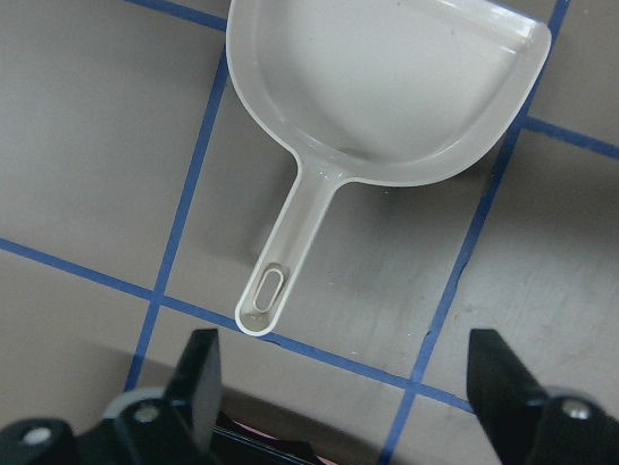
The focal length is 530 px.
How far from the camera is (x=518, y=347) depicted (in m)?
0.455

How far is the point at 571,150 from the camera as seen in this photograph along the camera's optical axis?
42.4 centimetres

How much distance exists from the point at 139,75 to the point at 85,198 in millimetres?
115

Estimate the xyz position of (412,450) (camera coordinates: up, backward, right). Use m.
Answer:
(-0.194, -0.478, 0.092)

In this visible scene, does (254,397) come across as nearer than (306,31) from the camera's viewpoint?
No

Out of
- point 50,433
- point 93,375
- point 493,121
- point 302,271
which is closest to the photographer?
point 50,433

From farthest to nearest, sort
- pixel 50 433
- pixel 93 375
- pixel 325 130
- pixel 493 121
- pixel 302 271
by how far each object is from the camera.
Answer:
pixel 93 375 → pixel 302 271 → pixel 325 130 → pixel 493 121 → pixel 50 433

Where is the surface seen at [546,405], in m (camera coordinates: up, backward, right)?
(-0.035, -0.107, 0.047)

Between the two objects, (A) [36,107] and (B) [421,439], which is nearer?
(A) [36,107]

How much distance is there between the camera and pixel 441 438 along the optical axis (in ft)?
1.556

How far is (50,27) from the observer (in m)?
0.432

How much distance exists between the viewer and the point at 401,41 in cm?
41.4

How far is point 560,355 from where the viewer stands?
1.491ft

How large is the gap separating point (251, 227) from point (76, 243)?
0.155 meters

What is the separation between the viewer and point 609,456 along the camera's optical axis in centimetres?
9.2

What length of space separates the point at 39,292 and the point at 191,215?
0.158 metres

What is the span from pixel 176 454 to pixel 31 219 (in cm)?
44.1

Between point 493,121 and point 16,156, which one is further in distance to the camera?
point 16,156

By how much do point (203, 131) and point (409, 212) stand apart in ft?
0.602

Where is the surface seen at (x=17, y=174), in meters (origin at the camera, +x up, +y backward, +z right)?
(0.050, -0.457, -0.253)

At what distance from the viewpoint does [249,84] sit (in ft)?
1.382

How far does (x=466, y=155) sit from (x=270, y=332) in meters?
0.221

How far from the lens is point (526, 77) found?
1.272 feet
